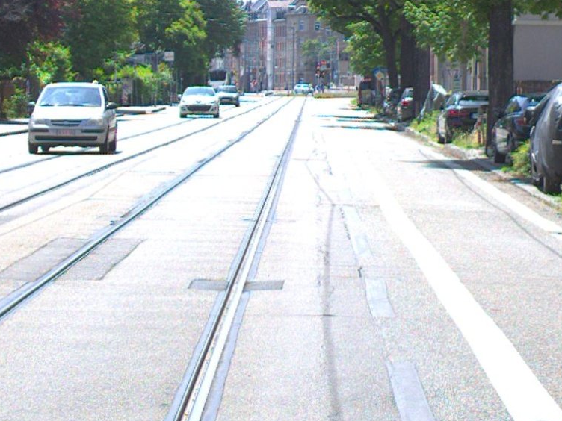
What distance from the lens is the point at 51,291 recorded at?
18221 mm

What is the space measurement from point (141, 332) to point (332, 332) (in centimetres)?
115

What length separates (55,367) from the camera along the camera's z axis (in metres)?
13.3

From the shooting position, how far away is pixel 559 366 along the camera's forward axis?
13938mm

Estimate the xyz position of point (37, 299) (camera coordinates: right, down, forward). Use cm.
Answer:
(-168, 61, 1771)

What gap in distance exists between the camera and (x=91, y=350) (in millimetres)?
14278

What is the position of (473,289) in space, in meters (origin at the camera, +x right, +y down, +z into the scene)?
(1.44, 0.59, 19.26)

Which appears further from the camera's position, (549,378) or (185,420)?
(549,378)

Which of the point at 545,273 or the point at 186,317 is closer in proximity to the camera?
the point at 186,317

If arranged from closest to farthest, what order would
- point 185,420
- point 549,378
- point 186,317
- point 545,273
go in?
point 185,420, point 549,378, point 186,317, point 545,273

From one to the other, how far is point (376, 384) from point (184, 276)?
705cm

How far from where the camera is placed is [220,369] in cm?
1372

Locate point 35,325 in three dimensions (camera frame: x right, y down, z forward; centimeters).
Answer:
(-148, 69, 1553)

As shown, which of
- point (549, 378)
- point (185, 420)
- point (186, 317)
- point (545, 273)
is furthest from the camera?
point (545, 273)

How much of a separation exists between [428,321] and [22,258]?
572 centimetres

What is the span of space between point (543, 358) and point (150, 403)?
10.7 feet

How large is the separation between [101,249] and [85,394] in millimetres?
10382

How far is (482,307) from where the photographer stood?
1757 cm

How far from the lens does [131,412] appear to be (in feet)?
38.3

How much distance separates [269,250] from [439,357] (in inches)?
361

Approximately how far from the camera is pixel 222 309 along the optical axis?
16748mm

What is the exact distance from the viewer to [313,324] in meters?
15.9
